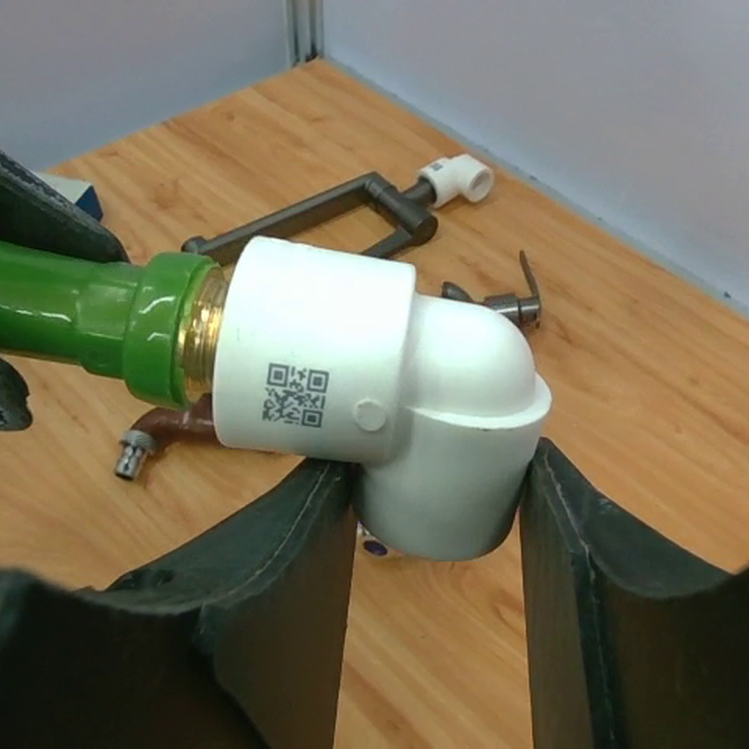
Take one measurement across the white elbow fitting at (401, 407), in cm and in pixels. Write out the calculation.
Physical span ≈ 5.9 cm
Endpoints: (217, 346), (534, 451)
Span in the image = √((534 − 217)² + (451 − 346)²) = 334 px
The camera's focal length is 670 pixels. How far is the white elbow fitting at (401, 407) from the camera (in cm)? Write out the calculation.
Depth = focal length × physical span / span in the image = 670 × 5.9 / 334 = 11.8 cm
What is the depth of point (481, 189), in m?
0.63
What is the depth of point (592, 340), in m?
0.55
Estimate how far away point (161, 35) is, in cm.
67.5
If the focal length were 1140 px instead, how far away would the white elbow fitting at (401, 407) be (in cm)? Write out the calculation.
Depth = focal length × physical span / span in the image = 1140 × 5.9 / 334 = 20.1 cm
